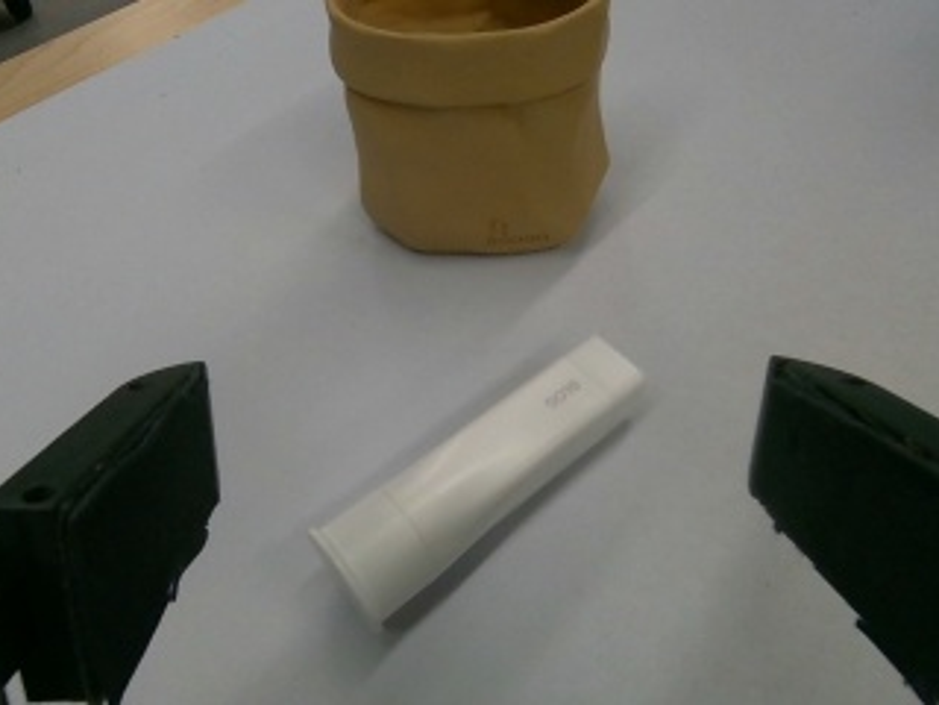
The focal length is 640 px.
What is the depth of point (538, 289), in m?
0.205
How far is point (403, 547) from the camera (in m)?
0.136
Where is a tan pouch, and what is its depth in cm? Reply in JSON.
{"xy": [468, 71], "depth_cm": 15.9}
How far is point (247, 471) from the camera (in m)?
0.174
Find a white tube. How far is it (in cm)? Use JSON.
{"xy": [397, 536], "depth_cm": 13.7}
